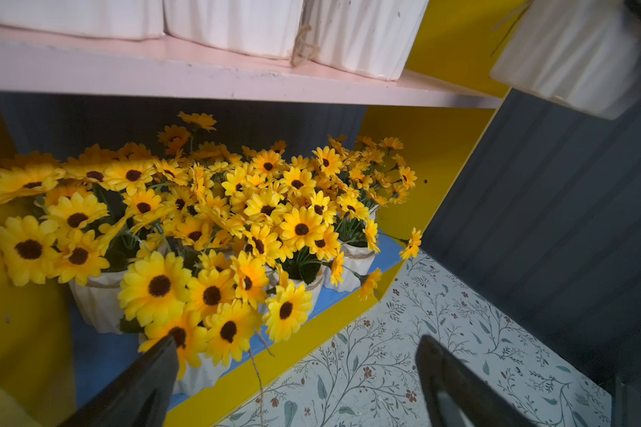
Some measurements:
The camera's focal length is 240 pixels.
Swiping the sunflower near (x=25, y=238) away from the gripper: right or left, from the camera's view? -> Left.
If the robot shifts sideways to the camera's right, does it go away from or toward the sunflower? -> Away from.
Rotate the picture 90 degrees anticlockwise: which edge, bottom or top, is the white ribbed pot near (x=103, y=14) now closer to? -> Bottom.
